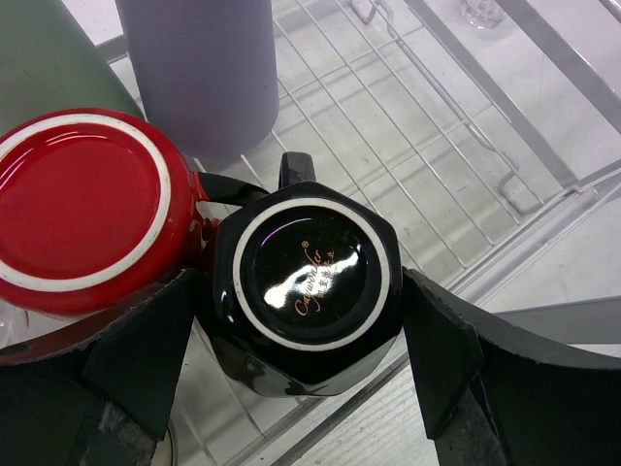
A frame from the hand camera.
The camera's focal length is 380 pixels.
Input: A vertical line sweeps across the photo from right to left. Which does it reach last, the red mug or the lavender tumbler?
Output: The red mug
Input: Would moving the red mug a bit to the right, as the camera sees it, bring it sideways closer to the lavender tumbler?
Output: Yes
